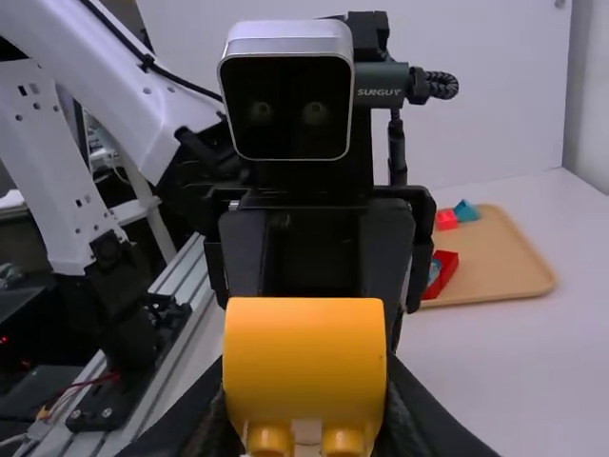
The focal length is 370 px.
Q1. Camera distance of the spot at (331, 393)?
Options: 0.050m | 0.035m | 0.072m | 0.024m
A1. 0.072m

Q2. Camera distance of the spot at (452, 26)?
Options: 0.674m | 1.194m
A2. 0.674m

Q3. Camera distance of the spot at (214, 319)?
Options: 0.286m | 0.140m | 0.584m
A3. 0.584m

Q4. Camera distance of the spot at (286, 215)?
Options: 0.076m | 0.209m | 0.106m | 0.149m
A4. 0.149m

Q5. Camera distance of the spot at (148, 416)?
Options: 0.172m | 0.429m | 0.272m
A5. 0.429m

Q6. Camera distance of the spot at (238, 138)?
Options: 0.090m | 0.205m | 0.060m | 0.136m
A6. 0.136m

